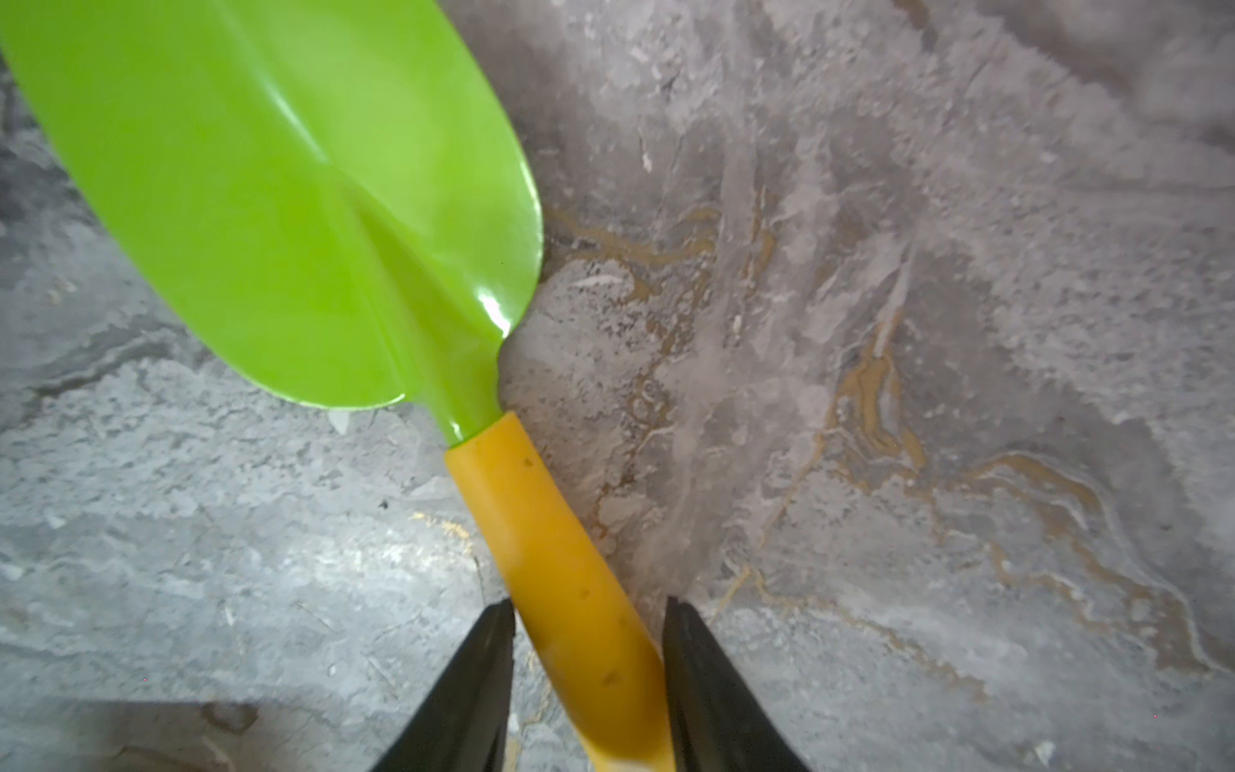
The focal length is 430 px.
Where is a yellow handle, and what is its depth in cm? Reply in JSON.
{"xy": [581, 620], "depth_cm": 8.5}
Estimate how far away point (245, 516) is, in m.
0.107
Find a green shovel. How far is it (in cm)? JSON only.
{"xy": [289, 151], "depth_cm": 8.6}
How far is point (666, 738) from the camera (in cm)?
8.5
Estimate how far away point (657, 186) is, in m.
0.092
